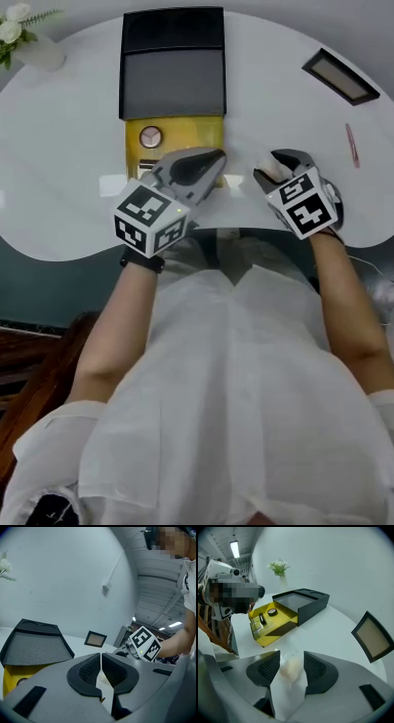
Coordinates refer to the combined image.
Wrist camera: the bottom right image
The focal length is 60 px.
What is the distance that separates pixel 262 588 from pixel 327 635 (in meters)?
0.232

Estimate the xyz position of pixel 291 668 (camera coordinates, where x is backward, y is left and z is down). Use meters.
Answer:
(-0.127, 0.011, 0.111)

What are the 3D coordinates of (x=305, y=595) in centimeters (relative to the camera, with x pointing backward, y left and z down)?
(-29.2, -5.2, -15.9)

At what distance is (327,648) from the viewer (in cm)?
16.2

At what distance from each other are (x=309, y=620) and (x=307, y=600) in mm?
94

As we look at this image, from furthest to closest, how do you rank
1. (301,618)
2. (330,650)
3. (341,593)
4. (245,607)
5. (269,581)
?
(269,581)
(341,593)
(301,618)
(330,650)
(245,607)

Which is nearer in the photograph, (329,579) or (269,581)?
(329,579)

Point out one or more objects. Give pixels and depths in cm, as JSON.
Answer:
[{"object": "box", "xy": [270, 627], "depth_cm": 21.6}, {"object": "round compact", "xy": [271, 612], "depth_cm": 25.9}, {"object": "black tube", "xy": [260, 619], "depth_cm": 22.0}]

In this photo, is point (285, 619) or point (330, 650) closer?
point (330, 650)

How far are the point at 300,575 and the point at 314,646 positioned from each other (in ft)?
1.807

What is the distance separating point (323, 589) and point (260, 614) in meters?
0.424

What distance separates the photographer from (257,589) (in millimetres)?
72

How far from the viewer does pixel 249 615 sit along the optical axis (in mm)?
212

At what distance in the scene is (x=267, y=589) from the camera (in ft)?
3.976

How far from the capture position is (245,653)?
5.52 inches

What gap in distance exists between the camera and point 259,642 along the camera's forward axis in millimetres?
137

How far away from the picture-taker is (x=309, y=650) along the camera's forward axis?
16.0cm

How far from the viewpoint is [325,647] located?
6.55 inches
